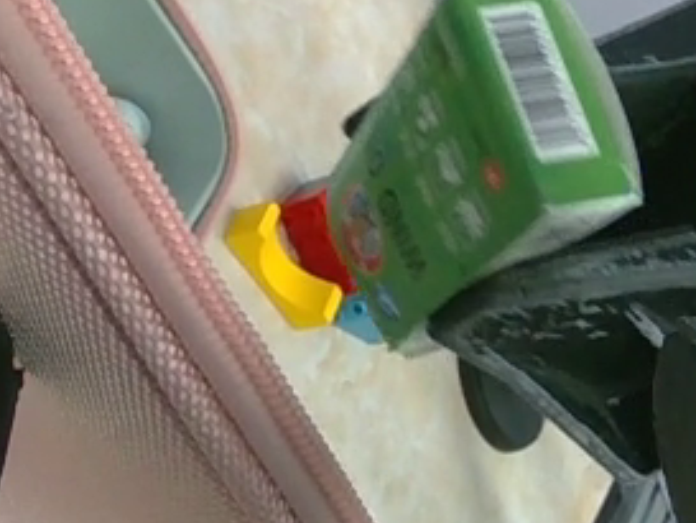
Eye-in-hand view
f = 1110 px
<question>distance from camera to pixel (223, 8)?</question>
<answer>64.9 centimeters.</answer>
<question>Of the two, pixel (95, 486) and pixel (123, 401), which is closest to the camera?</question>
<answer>Pixel (123, 401).</answer>
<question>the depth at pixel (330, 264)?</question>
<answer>64.4 centimeters.</answer>
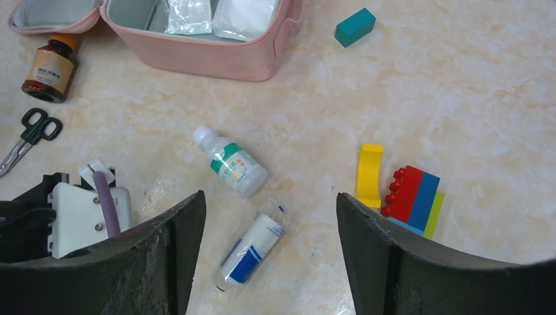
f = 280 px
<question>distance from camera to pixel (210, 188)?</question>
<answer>36.4 centimeters.</answer>
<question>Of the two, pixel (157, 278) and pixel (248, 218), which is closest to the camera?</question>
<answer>Pixel (157, 278).</answer>
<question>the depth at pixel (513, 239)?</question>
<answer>32.3 centimeters.</answer>
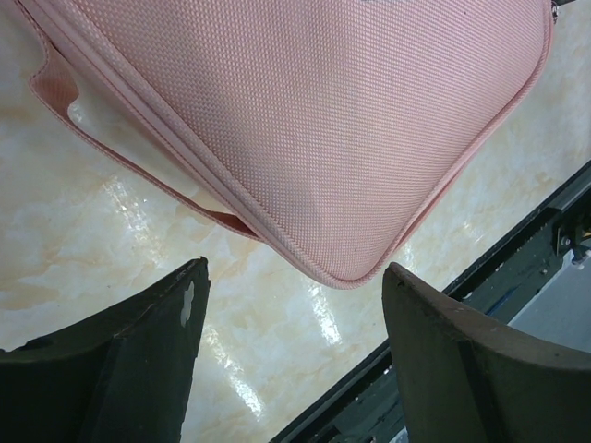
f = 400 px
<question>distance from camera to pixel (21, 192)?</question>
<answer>19.8 centimeters.</answer>
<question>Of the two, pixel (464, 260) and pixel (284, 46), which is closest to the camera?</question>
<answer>Pixel (284, 46).</answer>
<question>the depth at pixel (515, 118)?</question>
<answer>42.9 centimeters.</answer>
